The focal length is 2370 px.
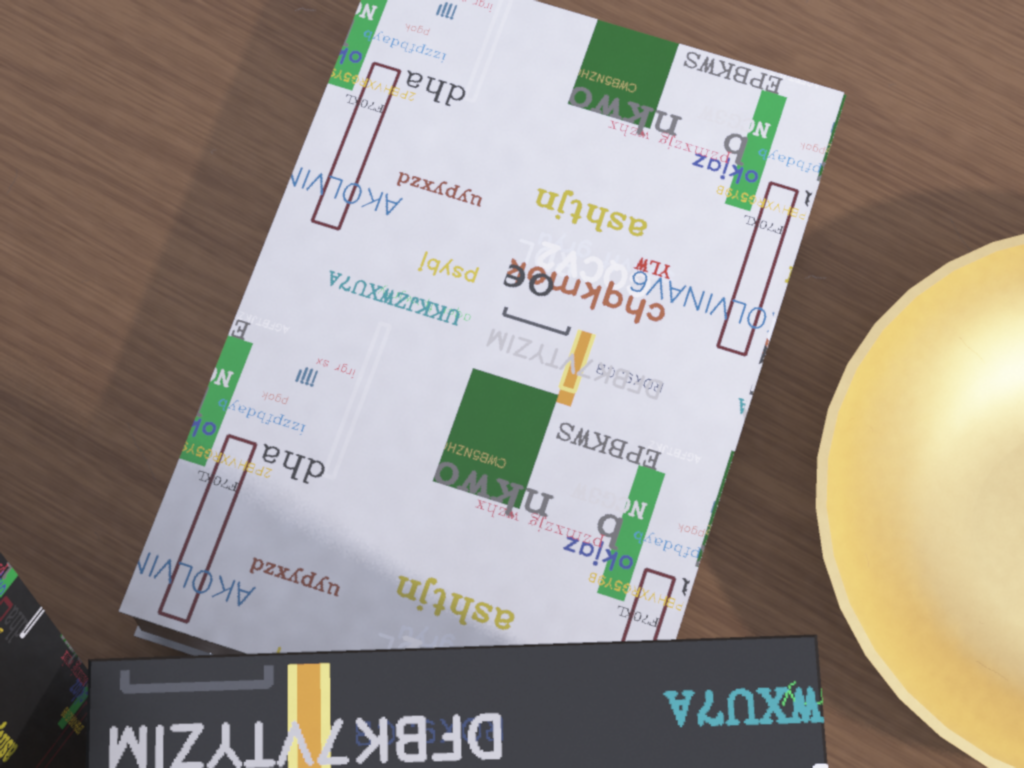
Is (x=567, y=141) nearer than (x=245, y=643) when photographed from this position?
No

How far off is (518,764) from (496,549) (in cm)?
19.4

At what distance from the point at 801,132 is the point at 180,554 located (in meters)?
0.226

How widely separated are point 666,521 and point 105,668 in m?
0.229

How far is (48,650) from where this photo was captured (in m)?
0.482

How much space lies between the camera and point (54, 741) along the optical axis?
1.718 ft

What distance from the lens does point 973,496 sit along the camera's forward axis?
0.709 metres

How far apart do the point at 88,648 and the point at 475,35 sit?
0.220 meters

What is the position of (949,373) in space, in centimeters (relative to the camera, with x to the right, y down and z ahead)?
(13.1, -0.3, 71.2)

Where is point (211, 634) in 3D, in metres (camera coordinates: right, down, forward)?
(-0.085, 0.071, 0.667)

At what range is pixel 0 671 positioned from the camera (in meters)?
0.463

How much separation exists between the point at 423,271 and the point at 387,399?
4.1 centimetres

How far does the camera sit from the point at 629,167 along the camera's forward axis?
28.17 inches

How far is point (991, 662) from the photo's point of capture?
69.1 centimetres

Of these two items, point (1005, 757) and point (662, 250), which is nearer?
point (1005, 757)

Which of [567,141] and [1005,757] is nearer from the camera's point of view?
[1005,757]

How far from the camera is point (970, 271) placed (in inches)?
27.47

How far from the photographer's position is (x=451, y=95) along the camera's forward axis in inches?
28.47

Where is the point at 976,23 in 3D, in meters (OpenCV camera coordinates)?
(0.150, -0.117, 0.767)

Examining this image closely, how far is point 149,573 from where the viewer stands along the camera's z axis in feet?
2.206

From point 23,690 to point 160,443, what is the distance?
0.785ft
